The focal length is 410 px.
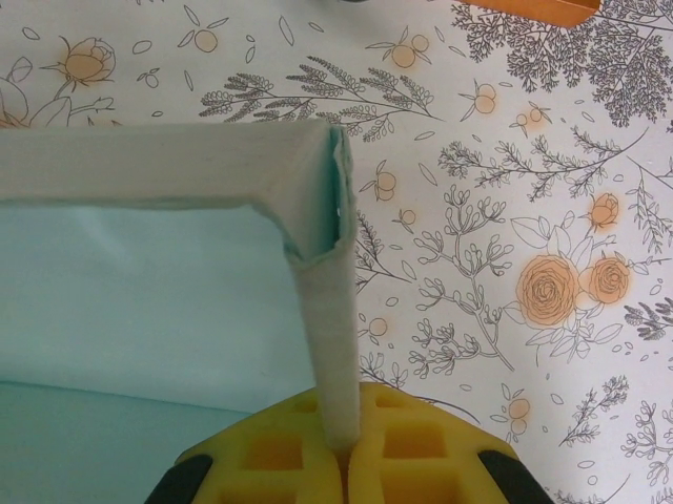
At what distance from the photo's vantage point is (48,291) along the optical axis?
11.9 centimetres

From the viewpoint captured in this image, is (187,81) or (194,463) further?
(187,81)

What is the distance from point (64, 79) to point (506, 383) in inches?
9.77

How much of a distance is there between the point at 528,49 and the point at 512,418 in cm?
19.4

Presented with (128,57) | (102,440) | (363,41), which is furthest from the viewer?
(363,41)

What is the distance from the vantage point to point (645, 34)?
8.96 inches

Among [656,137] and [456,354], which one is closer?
[456,354]

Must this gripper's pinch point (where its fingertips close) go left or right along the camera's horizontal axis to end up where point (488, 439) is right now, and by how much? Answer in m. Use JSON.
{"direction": "right", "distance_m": 0.023}

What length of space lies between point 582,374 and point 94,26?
291 mm

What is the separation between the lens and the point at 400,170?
7.75 inches

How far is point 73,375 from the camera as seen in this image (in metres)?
0.13

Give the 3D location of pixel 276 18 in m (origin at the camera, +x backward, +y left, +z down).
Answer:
(-0.180, 0.028, -0.103)

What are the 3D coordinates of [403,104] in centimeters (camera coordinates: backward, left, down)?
(-19.6, -3.0, -7.0)

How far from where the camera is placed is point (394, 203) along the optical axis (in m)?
0.20

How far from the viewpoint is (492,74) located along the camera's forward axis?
0.676 ft

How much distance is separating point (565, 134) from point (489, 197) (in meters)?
0.06

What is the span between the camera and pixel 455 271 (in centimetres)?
20.6

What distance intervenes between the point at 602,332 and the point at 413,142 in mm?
153

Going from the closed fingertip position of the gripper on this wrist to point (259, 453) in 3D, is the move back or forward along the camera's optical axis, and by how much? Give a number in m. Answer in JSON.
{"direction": "back", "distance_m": 0.024}

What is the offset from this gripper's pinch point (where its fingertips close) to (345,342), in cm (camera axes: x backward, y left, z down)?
(3.6, 0.0, -2.3)

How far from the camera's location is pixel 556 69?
21.5 centimetres

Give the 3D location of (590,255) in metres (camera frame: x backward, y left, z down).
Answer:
(-0.226, -0.139, 0.002)

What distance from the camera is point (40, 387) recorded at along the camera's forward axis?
13.4 cm

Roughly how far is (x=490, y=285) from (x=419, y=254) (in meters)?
0.04

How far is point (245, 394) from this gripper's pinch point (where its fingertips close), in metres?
0.05

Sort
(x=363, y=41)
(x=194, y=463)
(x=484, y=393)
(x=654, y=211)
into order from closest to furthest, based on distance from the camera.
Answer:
(x=194, y=463) < (x=363, y=41) < (x=484, y=393) < (x=654, y=211)

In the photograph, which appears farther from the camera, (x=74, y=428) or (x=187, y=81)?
(x=187, y=81)
